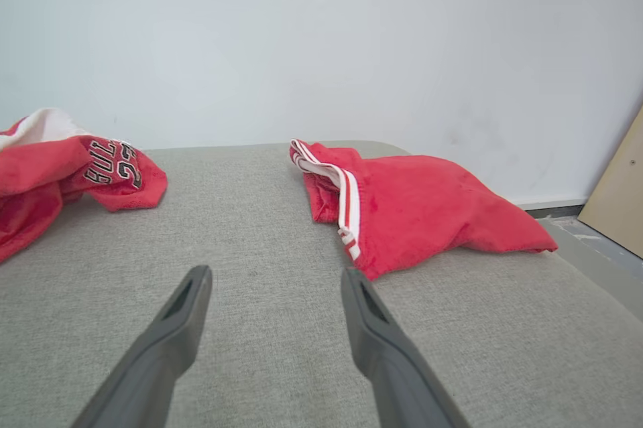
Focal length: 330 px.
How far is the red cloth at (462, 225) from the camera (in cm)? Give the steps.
Real span ≈ 20.7 cm
Endpoints: (311, 206), (550, 236)
Apparent span = √((550 - 311)² + (236 - 206)²) = 241 px
Depth = focal length × real span / apparent span = 330 × 20.7 / 241 = 28.3 cm
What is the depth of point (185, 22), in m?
0.546
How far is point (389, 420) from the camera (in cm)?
6.9
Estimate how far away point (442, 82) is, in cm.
69.9
